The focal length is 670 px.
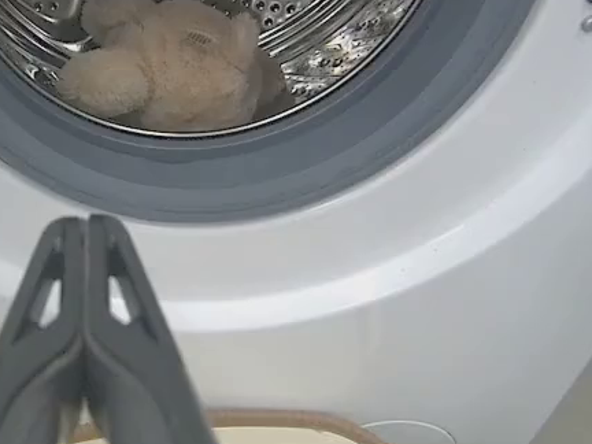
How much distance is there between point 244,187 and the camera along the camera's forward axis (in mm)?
421

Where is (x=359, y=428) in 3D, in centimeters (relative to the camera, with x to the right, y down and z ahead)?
(4.2, 15.2, 53.2)

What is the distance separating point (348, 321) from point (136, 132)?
0.197 meters

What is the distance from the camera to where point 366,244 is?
464 mm

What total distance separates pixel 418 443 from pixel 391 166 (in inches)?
10.23

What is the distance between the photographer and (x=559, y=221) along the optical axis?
0.451m

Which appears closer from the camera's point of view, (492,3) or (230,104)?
(492,3)

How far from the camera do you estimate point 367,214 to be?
0.451m

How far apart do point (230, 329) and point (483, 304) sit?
6.47 inches

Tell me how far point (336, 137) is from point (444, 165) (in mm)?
64

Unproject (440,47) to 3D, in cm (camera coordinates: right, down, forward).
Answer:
(7.6, -9.7, 40.2)

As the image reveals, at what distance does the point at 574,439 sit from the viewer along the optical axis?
77.8 centimetres

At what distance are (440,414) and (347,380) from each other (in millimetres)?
89

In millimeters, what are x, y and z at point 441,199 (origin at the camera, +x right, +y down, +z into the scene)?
(85, -14, 451)

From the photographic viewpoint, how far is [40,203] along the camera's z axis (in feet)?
1.320

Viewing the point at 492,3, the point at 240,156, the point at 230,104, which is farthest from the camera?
the point at 230,104

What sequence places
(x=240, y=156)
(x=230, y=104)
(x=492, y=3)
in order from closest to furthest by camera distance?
(x=492, y=3), (x=240, y=156), (x=230, y=104)

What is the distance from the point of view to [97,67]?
53.2 centimetres

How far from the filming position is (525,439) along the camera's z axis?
1.971 ft

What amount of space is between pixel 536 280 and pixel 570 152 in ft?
0.295

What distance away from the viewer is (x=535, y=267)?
1.556ft
